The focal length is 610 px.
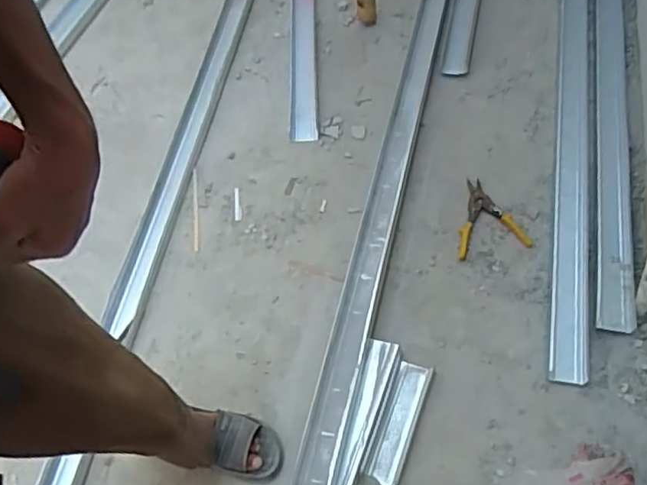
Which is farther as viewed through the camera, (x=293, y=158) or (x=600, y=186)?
(x=293, y=158)

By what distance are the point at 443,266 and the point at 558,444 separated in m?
0.472

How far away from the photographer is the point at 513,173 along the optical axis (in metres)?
1.518

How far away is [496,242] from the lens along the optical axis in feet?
4.635

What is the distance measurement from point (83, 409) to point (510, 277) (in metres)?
0.963

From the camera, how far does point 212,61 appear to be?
1.941m

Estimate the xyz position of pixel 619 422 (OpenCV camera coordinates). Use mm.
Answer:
(584, 355, 1118)

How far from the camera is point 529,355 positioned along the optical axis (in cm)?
123.6

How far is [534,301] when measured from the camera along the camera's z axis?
1309 mm

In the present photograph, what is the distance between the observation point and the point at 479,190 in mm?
1497

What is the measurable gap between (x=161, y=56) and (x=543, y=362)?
1.487 metres

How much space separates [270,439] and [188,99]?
1.098 meters

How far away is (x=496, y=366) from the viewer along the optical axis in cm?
124.3

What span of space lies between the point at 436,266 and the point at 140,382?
782 mm

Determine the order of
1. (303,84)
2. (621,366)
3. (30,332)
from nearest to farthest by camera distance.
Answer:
(30,332) < (621,366) < (303,84)

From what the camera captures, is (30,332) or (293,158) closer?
(30,332)

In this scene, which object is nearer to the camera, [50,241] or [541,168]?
[50,241]

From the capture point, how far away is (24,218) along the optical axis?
481 millimetres

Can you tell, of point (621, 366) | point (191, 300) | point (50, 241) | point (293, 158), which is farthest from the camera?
point (293, 158)

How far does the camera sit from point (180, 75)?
1961 millimetres

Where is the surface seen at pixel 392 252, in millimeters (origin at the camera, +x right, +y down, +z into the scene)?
(168, 24, 1429)

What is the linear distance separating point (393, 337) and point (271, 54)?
102.9cm

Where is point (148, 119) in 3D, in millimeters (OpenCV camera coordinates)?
(-486, -348, 1831)
